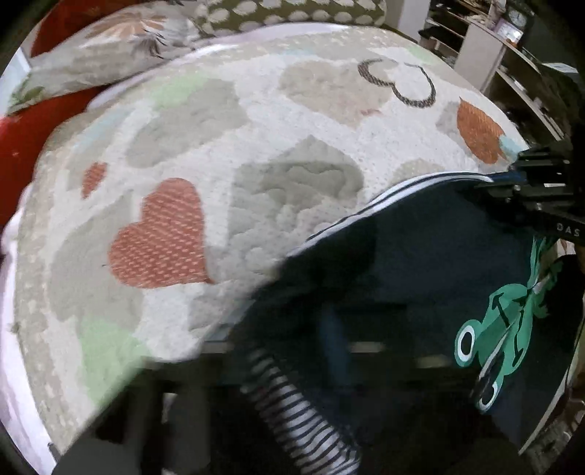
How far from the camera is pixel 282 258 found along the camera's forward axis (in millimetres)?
131

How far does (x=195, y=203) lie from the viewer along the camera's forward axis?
0.477ft

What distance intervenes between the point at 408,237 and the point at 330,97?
0.15 m

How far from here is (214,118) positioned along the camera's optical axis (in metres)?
0.17

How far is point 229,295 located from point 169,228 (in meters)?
0.07

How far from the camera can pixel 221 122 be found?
0.17 meters

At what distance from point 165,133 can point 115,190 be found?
71 millimetres

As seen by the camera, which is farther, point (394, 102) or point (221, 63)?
point (221, 63)

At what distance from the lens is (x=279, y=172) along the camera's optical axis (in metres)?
0.15

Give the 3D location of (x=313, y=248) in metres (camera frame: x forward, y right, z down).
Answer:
(0.132, 0.014, 0.002)

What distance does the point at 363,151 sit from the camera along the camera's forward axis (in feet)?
0.51

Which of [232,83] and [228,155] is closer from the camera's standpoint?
[228,155]

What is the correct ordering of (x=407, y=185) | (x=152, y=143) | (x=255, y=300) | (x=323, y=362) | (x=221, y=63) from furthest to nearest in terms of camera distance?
1. (x=221, y=63)
2. (x=152, y=143)
3. (x=407, y=185)
4. (x=255, y=300)
5. (x=323, y=362)

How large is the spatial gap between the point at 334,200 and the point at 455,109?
21.9 centimetres

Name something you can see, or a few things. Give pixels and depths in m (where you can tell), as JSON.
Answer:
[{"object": "striped cuff", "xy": [300, 413]}, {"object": "floral pillow", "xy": [110, 51]}, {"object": "pants", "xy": [421, 263], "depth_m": 0.115}, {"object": "quilted bedspread", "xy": [293, 121], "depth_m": 0.169}, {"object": "outlined heart", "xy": [402, 80], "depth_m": 0.193}]

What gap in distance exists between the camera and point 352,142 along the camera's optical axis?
0.16 metres

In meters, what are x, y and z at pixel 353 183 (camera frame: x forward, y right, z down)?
(0.147, 0.043, -0.043)

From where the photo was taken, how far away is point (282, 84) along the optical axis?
0.619 ft
